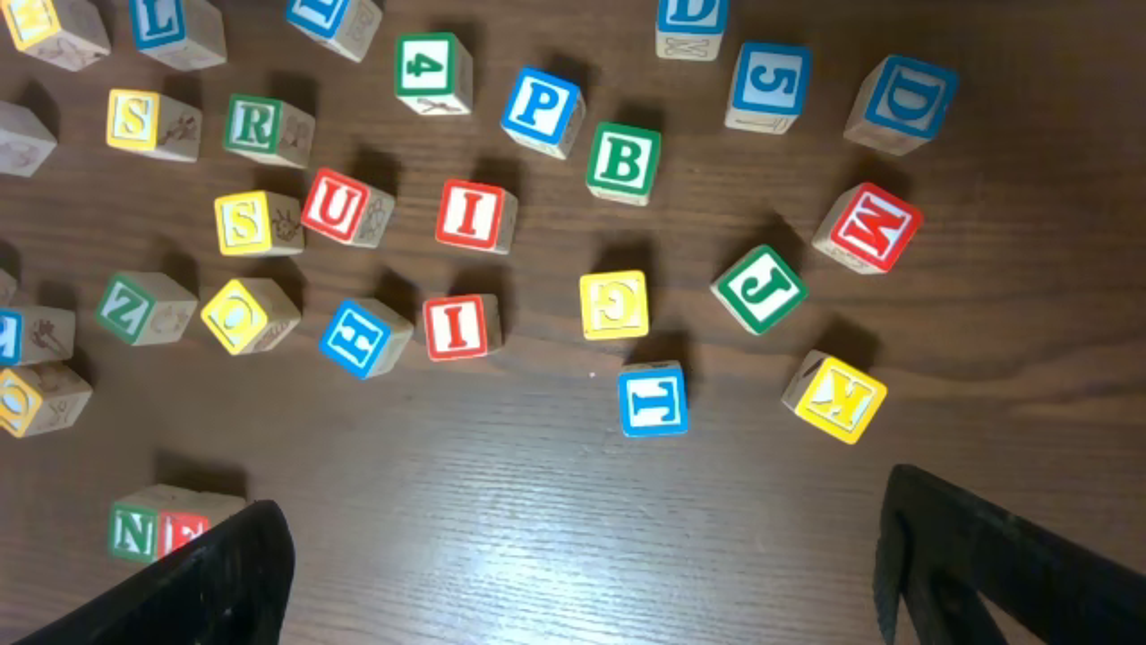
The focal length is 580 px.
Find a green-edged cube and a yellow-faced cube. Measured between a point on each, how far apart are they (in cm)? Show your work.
Green-edged cube: at (761, 289), depth: about 25.9 cm
Yellow-faced cube: at (615, 294), depth: about 26.9 cm
Gap in the image plane: about 6.5 cm
Depth gap = 26.9 - 25.9 = 1.0 cm
Total distance = sqrt(gap in the image plane^2 + depth gap^2) = sqrt(6.5^2 + 1.0^2) = 6.6 cm
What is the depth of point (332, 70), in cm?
31.7
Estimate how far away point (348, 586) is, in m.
0.33
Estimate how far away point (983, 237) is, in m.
0.27
